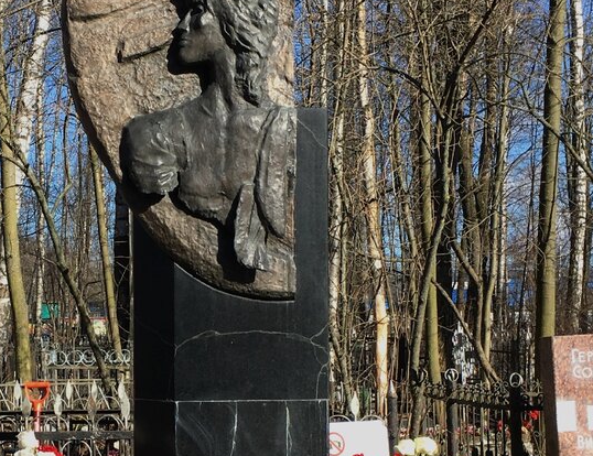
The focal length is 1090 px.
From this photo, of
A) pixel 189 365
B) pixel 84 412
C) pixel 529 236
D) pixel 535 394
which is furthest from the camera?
pixel 529 236

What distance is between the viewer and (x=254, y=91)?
4626 mm

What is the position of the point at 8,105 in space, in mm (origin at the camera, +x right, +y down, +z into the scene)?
(-3454, -1477, 12975)

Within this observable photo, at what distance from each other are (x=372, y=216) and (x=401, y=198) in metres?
1.19

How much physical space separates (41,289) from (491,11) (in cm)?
2936

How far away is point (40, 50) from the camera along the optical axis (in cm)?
1406

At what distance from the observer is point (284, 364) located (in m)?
4.52

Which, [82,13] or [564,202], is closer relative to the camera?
[82,13]

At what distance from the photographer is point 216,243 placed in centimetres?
452

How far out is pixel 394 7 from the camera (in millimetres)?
12366

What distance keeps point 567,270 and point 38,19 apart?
15461mm

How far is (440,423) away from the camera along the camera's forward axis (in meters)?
11.5

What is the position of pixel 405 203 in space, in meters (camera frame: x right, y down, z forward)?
(1.26, -0.28, 13.09)

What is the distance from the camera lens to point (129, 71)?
4692 millimetres

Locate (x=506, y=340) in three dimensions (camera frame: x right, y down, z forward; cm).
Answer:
(443, 242, 2361)

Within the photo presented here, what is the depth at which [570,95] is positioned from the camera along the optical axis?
42.5 feet

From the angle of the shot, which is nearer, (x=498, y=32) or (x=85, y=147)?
(x=498, y=32)

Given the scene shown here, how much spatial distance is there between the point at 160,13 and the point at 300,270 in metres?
1.26

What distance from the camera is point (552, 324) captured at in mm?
12671

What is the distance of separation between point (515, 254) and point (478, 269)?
45.9 feet

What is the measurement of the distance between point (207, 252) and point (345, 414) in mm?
5972

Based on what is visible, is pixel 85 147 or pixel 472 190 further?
pixel 85 147

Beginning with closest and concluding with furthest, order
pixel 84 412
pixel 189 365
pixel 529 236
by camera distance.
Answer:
pixel 189 365
pixel 84 412
pixel 529 236
